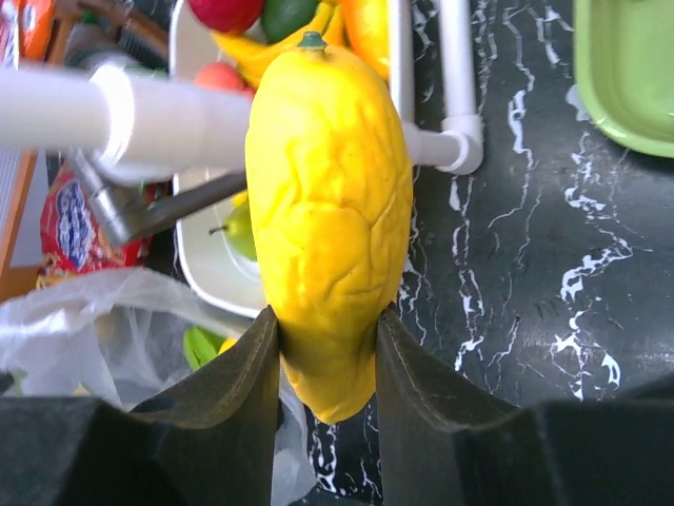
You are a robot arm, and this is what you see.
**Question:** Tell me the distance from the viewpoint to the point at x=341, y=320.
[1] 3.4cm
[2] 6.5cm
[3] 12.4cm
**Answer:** [3]

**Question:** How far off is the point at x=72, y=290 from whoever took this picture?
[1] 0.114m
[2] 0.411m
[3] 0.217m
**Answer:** [2]

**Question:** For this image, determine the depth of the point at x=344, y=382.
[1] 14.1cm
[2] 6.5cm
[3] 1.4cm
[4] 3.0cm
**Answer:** [1]

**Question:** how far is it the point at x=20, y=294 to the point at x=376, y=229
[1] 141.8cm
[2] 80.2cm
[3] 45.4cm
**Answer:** [2]

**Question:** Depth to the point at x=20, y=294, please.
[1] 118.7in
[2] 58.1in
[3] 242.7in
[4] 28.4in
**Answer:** [4]

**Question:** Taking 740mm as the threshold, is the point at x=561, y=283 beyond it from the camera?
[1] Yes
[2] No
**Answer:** [2]

